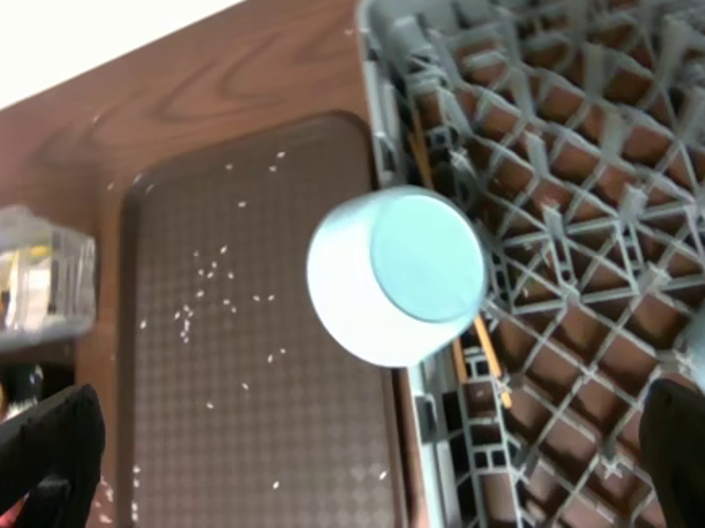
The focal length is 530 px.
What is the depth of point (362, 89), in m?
0.527
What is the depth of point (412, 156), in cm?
45.2
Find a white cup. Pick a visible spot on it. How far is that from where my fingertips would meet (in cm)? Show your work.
Where the fingertips would meet: at (373, 426), depth ~ 9.5 cm
White cup: at (396, 253), depth ~ 31.1 cm
Forward = object depth - fingertip depth = 31.1 - 9.5 = 21.6 cm
Right of the fingertips ~ 1.3 cm
Down from the fingertips ~ -2.3 cm
Distance = sqrt(forward**2 + right**2 + down**2) = sqrt(21.6**2 + 1.3**2 + (-2.3)**2) = 21.8 cm
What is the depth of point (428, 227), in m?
0.326
